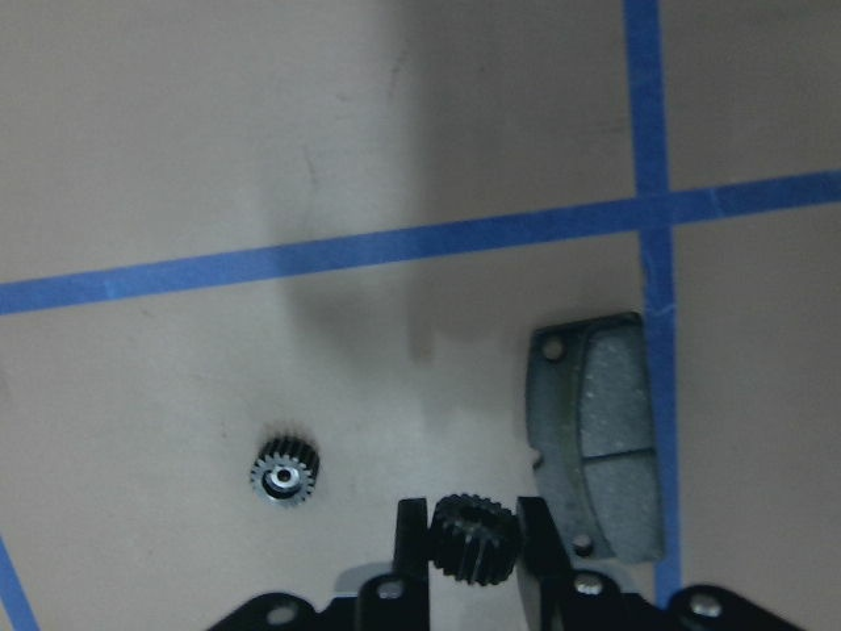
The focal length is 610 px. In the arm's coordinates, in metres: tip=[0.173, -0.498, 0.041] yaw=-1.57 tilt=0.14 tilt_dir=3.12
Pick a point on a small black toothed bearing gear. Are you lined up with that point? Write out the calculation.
Small black toothed bearing gear: at (475, 533)
Going straight down, the gripper lands at: (471, 536)
Offset right in the image ≈ -0.001 m
Offset up in the image ≈ 0.015 m
Image right, in the arm's axes = (cos(yaw), sin(yaw)) = (cos(-1.57), sin(-1.57)) = (0.001, -1.000)
Image up, in the arm's axes = (-sin(yaw), cos(yaw)) = (1.000, 0.001)
Move = offset right · image right + offset up · image up = -0.001 · (0.001, -1.000) + 0.015 · (1.000, 0.001) = (0.015, 0.001) m
Target = tip + move = (0.173, -0.498) + (0.015, 0.001) = (0.188, -0.497) m
Length of the move = √(0.015² + 0.001²) = 0.015 m
Lined up (within 0.02 m)? 0.015 < 0.02, so yes
